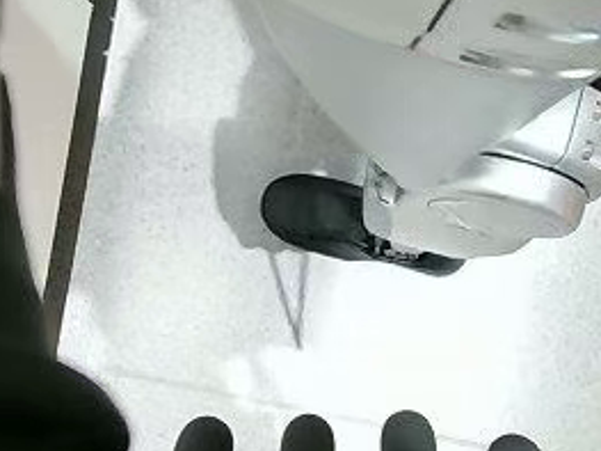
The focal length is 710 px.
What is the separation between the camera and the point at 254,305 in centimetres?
62.1

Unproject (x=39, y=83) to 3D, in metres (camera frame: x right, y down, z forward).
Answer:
(-0.173, -0.092, 0.507)

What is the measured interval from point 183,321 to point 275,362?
8.7 cm

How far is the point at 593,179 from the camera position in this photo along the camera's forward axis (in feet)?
1.052

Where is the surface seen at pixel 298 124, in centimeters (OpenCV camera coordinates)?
(-0.1, -8.5, 63.2)

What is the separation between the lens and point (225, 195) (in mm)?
628

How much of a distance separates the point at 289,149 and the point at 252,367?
19.2 centimetres

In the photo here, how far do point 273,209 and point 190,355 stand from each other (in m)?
0.146

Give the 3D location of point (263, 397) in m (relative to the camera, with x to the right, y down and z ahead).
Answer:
(-0.032, 0.151, 0.616)

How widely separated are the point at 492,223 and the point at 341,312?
296 mm

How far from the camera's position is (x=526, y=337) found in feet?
2.034

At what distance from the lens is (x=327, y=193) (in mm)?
609

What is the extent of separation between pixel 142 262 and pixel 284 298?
0.410 ft

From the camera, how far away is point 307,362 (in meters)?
0.618

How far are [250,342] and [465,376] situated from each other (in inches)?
7.58

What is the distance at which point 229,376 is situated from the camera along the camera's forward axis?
2.023ft

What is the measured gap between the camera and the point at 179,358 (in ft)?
2.026

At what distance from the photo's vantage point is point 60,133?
54.4 centimetres
